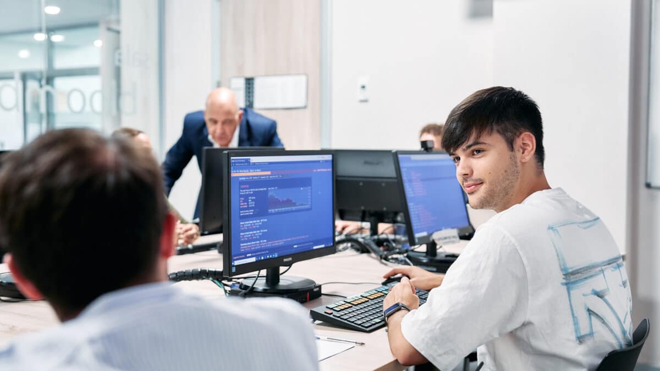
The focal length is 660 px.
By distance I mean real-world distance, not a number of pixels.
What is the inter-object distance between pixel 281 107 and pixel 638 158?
8.02ft

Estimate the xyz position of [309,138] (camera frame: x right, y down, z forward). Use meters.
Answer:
(-0.14, -0.34, 4.69)

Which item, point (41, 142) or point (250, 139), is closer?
point (41, 142)

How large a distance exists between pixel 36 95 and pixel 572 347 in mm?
3912

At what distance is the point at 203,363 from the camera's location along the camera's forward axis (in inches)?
26.7

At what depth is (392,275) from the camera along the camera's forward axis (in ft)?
6.93

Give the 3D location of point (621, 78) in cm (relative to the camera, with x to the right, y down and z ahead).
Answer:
(145, -53, 327)

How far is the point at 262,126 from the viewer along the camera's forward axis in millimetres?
3900

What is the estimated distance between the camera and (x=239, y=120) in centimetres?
382

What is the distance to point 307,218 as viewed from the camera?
6.52 feet

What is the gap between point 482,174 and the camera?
157cm

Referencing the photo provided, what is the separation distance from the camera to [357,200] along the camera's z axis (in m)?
3.09

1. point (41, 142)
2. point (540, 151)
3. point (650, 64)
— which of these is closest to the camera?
point (41, 142)

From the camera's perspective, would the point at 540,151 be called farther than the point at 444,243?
No

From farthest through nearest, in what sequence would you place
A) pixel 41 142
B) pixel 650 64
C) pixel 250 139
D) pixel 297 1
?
1. pixel 297 1
2. pixel 250 139
3. pixel 650 64
4. pixel 41 142

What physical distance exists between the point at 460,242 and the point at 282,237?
1415 mm

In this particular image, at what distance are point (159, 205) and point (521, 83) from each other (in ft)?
10.5

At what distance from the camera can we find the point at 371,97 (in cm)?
445

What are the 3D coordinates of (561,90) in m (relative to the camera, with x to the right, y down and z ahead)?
(1.21, -0.50, 3.45)

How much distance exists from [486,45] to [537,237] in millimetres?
2916

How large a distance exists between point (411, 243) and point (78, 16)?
3293 mm

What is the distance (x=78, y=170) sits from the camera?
2.11 ft
